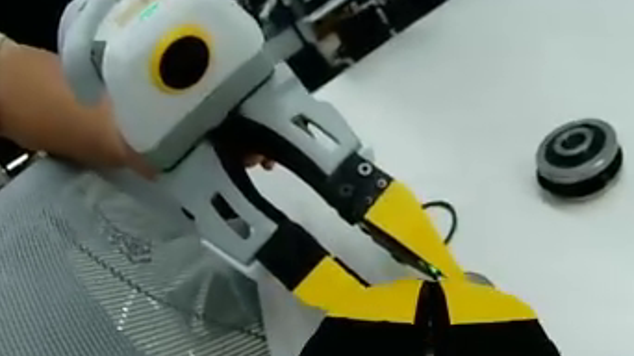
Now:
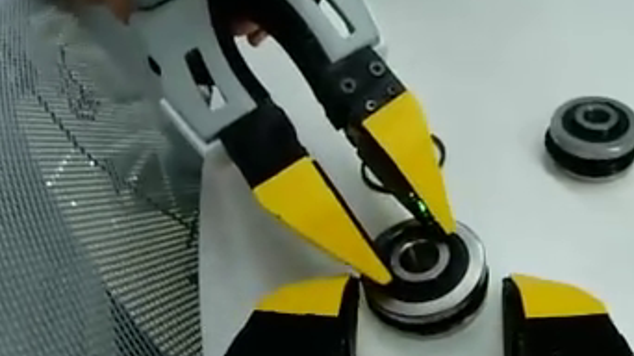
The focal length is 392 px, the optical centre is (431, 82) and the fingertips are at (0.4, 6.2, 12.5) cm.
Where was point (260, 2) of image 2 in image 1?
[257, 139]
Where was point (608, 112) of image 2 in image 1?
[584, 133]
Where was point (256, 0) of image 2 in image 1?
[254, 139]
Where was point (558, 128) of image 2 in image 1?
[543, 163]
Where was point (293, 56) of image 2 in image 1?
[299, 174]
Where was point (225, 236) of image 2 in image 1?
[287, 331]
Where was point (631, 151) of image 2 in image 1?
[614, 160]
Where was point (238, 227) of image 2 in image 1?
[295, 320]
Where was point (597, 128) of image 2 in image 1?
[577, 152]
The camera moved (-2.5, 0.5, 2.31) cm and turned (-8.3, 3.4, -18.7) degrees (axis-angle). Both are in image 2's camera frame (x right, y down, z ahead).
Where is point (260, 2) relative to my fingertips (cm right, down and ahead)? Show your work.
In image 1: (257, 139)
Lens distortion: too large to triangulate
Estimated depth ≈ 13.2 cm
Right of the camera ≈ -6.3 cm
Down from the camera ≈ -2.9 cm
Offset = (right, down, depth) − fingertips = (-6.3, -2.9, 13.2) − (0.4, 6.2, 12.5) = (-6.7, -9.1, 0.7) cm
If I closed now, would that point be between the fingertips? no
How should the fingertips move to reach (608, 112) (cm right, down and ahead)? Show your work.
In image 1: (584, 133)
Lens distortion: too large to triangulate
Estimated depth ≈ 16.1 cm
Right of the camera ≈ 7.9 cm
Down from the camera ≈ 1.3 cm
Offset = (right, down, depth) − fingertips = (7.9, 1.3, 16.1) − (0.4, 6.2, 12.5) = (7.5, -4.9, 3.6) cm
If I closed now, would that point be between the fingertips? no
